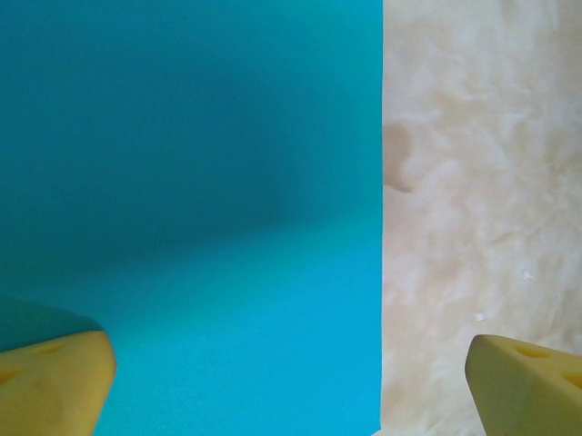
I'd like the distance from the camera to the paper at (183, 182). About 97 millimeters.
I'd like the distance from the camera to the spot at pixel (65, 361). About 77 millimeters.
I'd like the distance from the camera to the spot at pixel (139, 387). About 100 millimeters.
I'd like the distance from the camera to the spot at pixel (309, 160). About 118 millimeters.
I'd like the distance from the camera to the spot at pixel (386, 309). About 155 millimeters.
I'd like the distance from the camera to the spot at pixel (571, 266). About 267 millimeters.
